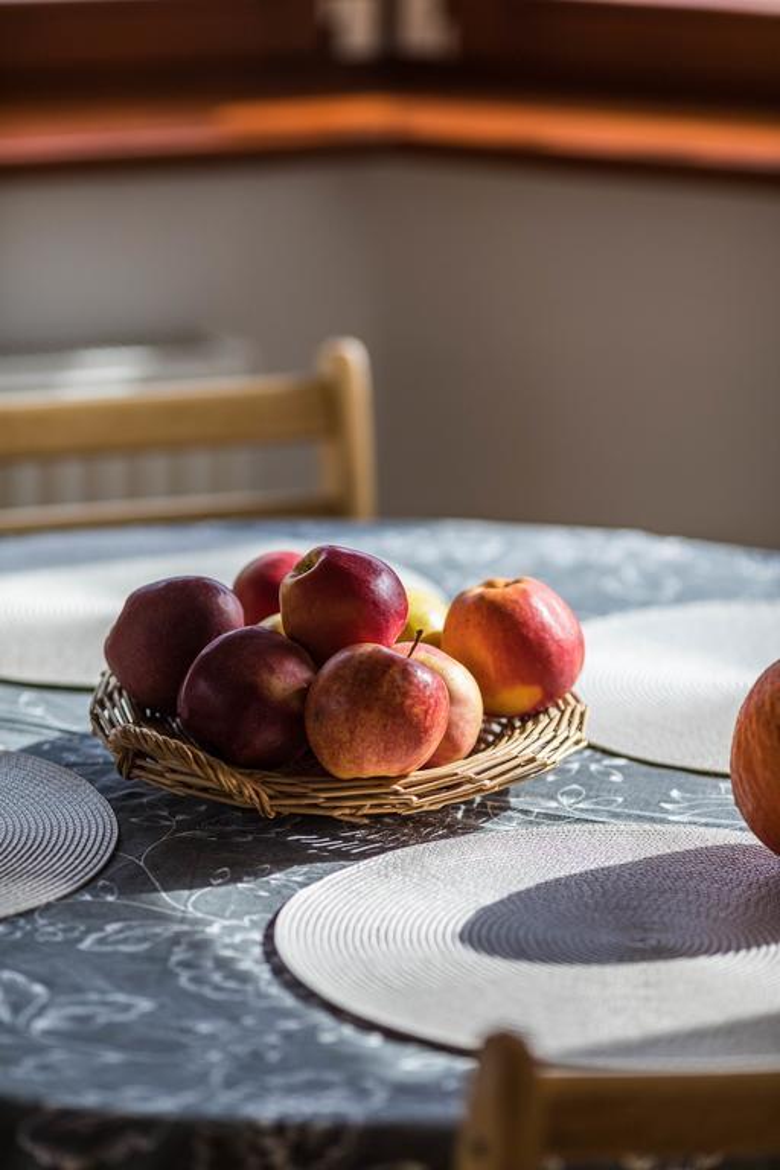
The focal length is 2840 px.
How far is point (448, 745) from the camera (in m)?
1.517
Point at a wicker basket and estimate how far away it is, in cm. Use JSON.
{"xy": [319, 788], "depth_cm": 148.4}
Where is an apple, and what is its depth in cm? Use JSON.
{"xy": [375, 713], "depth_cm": 146.5}
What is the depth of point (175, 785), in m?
1.498
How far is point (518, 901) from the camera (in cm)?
141.7
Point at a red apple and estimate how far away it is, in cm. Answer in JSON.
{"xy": [247, 698], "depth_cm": 149.3}
